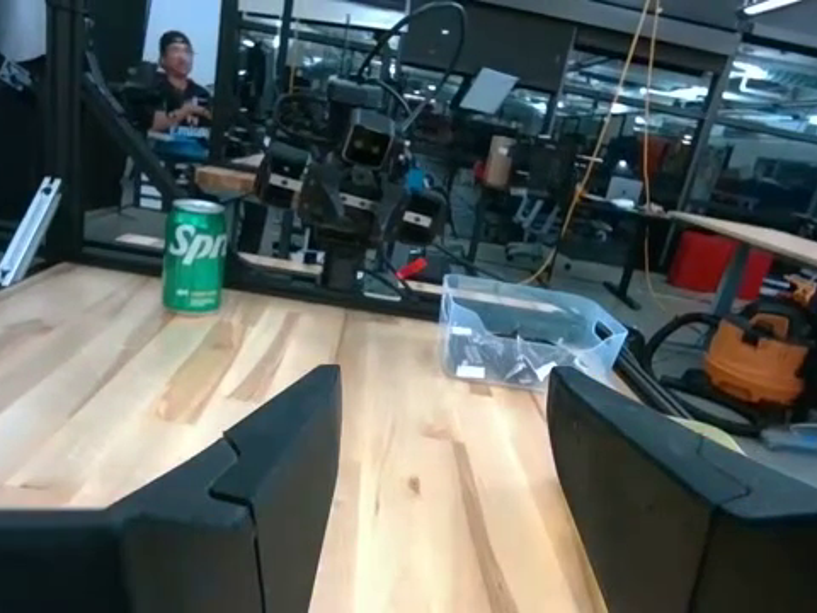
### What depth does the camera see the green soda can at?
0.594m

### Measured side to side, is the green soda can larger than 0.14m?
No

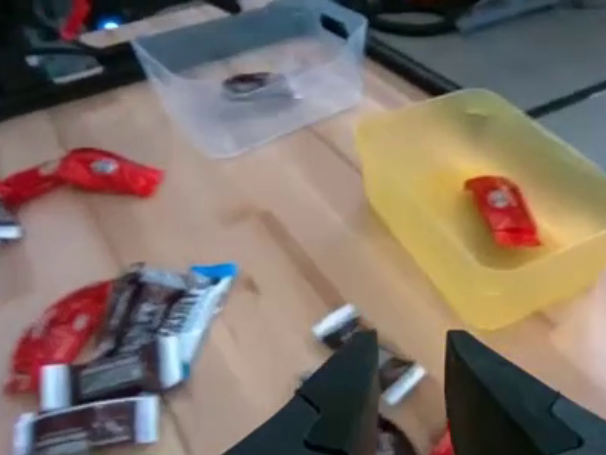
### What depth does the camera see the yellow bin at?
0.283m

### Measured side to side, is the yellow bin larger than 0.1m?
Yes

